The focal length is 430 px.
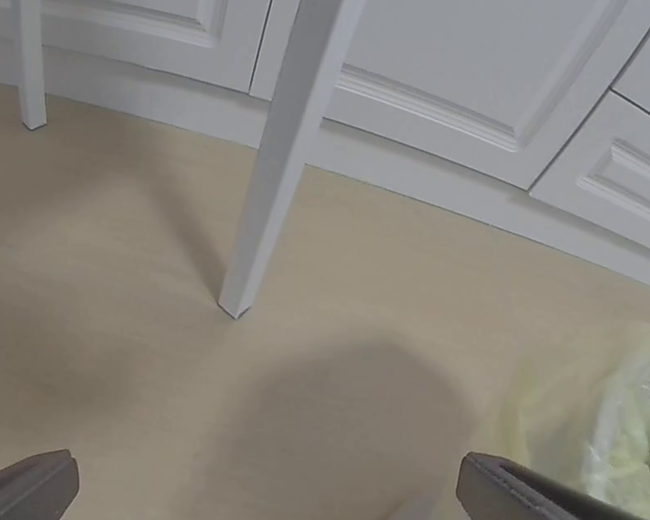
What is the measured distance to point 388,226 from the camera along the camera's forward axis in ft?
1.84

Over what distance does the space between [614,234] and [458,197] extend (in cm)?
28.4

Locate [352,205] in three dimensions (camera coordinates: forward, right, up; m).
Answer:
(0.562, 0.036, 0.071)

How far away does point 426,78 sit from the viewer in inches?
18.39

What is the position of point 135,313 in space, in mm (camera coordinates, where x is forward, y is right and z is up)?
(366, -173, -50)

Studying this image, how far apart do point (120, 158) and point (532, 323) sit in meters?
0.57

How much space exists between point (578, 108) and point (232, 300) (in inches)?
18.23

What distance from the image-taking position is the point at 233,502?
0.982 ft

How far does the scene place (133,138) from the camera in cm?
50.2

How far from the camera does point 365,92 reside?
1.596ft

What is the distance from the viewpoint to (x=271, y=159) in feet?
0.87

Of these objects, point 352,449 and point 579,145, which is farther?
point 579,145

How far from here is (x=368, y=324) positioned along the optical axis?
17.81 inches

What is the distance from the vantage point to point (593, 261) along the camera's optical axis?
0.69 metres

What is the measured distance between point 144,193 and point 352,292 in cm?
26.2

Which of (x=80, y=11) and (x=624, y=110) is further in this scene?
(x=624, y=110)

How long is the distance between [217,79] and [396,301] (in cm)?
33.7

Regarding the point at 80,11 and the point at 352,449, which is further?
the point at 80,11

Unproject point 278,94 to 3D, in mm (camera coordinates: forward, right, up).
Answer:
(233, -25, 95)

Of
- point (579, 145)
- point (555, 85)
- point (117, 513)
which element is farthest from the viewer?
point (579, 145)

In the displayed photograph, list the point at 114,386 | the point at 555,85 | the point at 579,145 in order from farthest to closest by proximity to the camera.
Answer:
the point at 579,145 > the point at 555,85 > the point at 114,386

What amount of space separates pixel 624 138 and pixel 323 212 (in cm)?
41.2

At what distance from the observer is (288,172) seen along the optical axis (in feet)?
0.88
